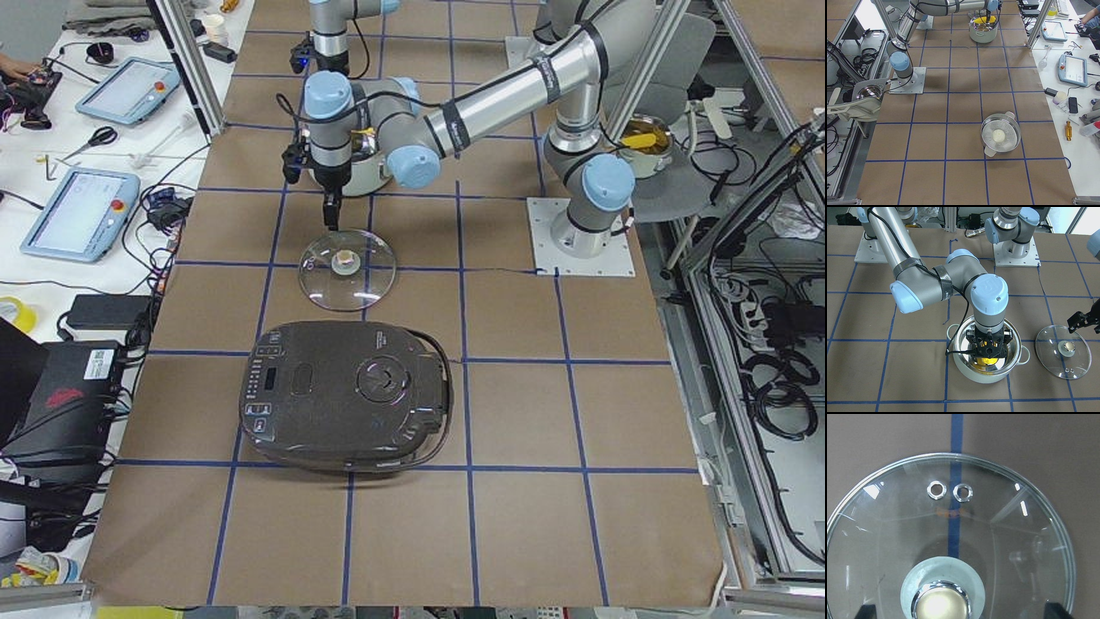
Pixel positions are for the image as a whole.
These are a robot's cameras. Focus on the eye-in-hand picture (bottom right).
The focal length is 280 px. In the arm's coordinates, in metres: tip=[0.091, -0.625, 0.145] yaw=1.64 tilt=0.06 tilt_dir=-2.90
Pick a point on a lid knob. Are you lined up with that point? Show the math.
Lid knob: pixel (941, 607)
Going straight down, the gripper lands at: (958, 592)
Gap right in the image ≈ -0.012 m
Gap up in the image ≈ -0.010 m
Image right, in the arm's axes = (cos(yaw), sin(yaw)) = (cos(1.64), sin(1.64)) = (-0.069, 0.998)
Image up, in the arm's axes = (-sin(yaw), cos(yaw)) = (-0.998, -0.069)
Move = gap right × image right + gap up × image up = -0.012 × (-0.069, 0.998) + (-0.010) × (-0.998, -0.069) = (0.011, -0.011) m
Goal = tip + move = (0.091, -0.625) + (0.011, -0.011) = (0.102, -0.636) m
Distance to move = √(0.011² + (-0.011)²) = 0.016 m
Lined up (within 0.02 m)? 0.016 < 0.02, so yes
